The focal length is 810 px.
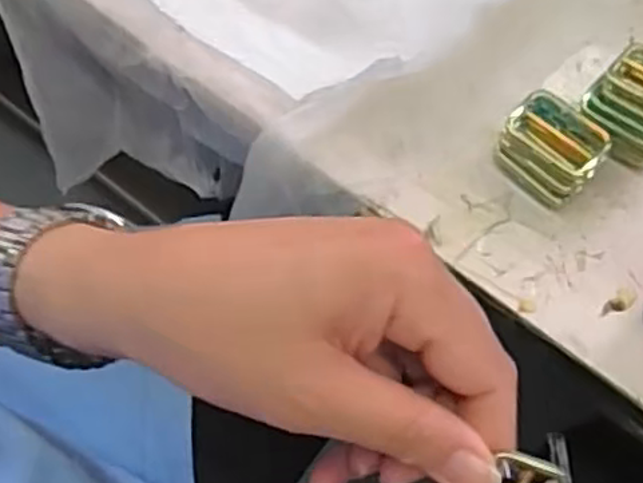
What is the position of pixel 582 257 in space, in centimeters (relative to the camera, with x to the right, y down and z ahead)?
(12.1, 0.8, 36.9)

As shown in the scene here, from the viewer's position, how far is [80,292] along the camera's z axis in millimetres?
276

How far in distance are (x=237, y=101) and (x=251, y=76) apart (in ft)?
0.047

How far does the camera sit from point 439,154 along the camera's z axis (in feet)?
1.300

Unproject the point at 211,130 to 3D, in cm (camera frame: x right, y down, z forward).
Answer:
(-5.8, -5.8, 45.0)

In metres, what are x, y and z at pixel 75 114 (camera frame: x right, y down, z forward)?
(-0.162, -0.082, 0.563)

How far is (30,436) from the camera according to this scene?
0.998 feet

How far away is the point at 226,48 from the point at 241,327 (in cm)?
21.3

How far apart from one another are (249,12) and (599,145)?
188mm

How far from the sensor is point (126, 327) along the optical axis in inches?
10.37

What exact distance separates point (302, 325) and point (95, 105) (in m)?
0.370

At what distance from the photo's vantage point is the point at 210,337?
0.249 meters

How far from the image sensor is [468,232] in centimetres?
37.9

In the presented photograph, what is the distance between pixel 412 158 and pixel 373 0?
0.083 meters

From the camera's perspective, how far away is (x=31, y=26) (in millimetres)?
535

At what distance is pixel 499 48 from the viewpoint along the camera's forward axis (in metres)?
0.406

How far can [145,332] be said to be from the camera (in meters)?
0.260

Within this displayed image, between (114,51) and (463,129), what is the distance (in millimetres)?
196
